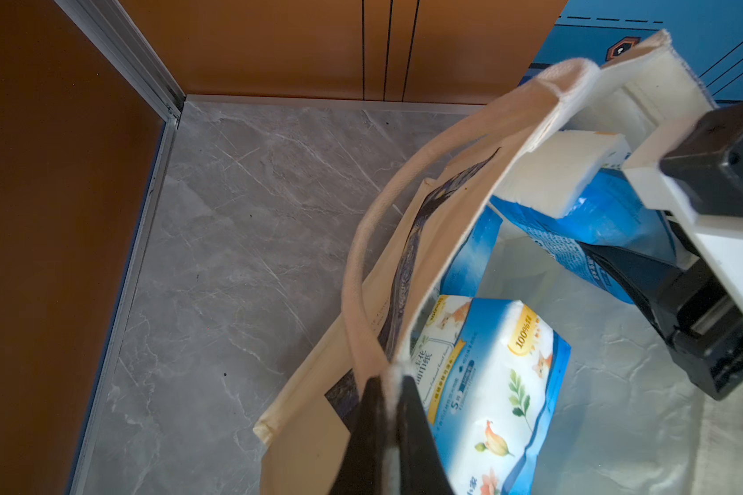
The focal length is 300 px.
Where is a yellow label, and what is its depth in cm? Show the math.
Pixel: (520, 344)
Endpoints: (517, 355), (533, 312)
Size in pixels = √((533 - 517)² + (355 - 312)²) = 46 px
Actual size ≈ 3.0 cm
Distance = focal length · actual size / size in pixels = 300 · 3.0 / 46 = 19.6 cm
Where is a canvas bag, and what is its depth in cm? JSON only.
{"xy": [644, 90], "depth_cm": 17.9}
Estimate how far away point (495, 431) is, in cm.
17.3
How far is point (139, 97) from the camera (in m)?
0.464
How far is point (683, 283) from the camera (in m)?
0.161
